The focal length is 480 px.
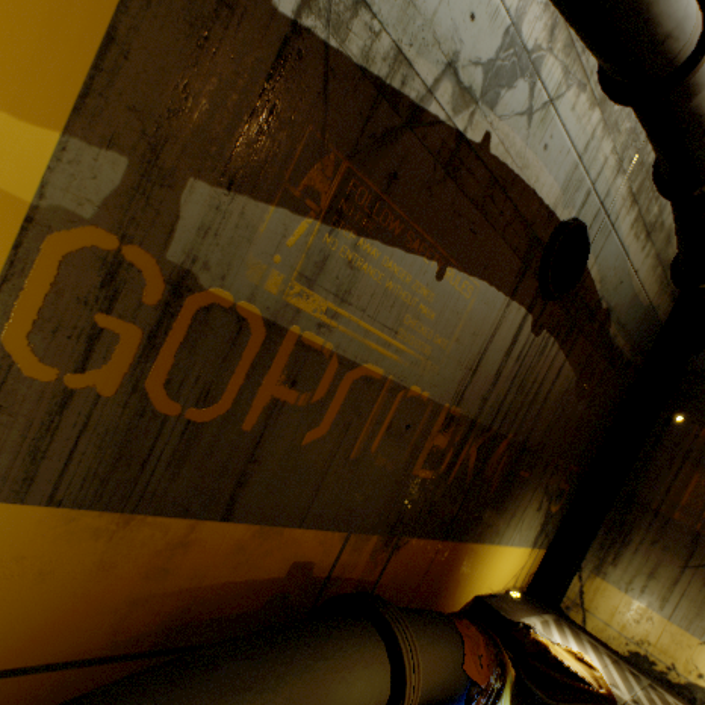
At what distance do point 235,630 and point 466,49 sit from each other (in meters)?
4.57

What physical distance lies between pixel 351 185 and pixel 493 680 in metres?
4.63

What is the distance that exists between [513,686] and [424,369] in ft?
13.6

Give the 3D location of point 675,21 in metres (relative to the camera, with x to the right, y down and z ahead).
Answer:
(1.72, -1.74, 2.71)

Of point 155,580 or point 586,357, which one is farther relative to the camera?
point 586,357

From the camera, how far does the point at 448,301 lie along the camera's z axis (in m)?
4.14

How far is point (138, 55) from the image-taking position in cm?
226

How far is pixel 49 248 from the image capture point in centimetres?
223

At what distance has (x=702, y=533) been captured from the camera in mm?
6648

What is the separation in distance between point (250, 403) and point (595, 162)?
13.7 ft

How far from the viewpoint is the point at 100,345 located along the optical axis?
2.47 m

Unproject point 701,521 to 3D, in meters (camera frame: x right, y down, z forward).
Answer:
(5.02, 2.44, 6.71)

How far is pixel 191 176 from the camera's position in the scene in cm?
254

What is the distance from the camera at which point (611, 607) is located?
7.01 metres

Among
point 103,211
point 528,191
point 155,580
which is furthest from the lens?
point 528,191

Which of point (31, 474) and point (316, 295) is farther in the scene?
point (316, 295)

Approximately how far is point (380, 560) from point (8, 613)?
122 inches

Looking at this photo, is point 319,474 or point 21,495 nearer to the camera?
point 21,495

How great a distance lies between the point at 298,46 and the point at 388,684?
12.6ft

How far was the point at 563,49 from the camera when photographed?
4110 mm

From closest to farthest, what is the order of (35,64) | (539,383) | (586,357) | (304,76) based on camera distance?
(35,64), (304,76), (539,383), (586,357)

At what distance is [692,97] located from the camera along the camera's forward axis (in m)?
3.21

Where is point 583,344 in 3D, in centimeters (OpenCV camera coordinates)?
(291, -8, 609)
